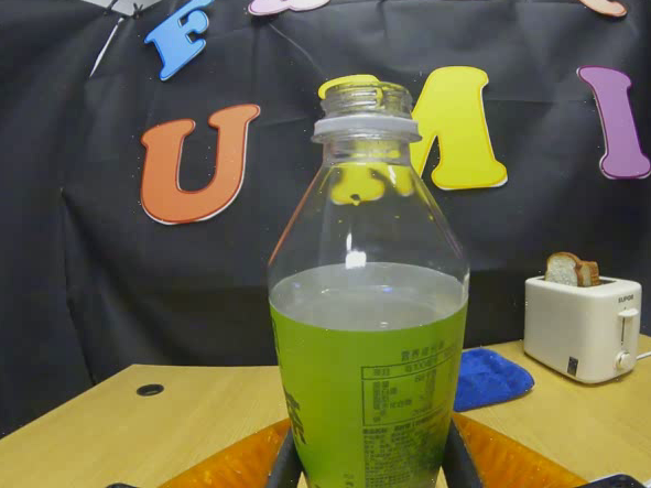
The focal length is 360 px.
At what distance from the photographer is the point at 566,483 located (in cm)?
6.0

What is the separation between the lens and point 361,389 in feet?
0.276

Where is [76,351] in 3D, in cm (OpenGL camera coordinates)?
(-60.8, -26.7, -65.1)

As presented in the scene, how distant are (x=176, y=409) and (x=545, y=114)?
34.43 inches

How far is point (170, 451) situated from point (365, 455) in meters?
0.344

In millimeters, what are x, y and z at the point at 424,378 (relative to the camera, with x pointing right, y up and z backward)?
(26, -41, -86)

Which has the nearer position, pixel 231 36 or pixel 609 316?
pixel 609 316

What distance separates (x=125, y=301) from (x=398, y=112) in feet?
2.508

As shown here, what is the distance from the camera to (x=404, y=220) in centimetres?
9.1

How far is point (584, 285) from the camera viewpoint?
396 mm

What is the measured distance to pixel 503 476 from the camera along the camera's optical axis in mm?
73

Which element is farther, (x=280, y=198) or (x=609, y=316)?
(x=280, y=198)

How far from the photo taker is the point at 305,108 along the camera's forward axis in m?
0.664

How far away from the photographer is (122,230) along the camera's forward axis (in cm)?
68.5

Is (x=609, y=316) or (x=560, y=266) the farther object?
(x=560, y=266)

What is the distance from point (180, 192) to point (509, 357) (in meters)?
0.718

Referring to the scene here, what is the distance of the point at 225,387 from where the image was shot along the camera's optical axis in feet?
1.683
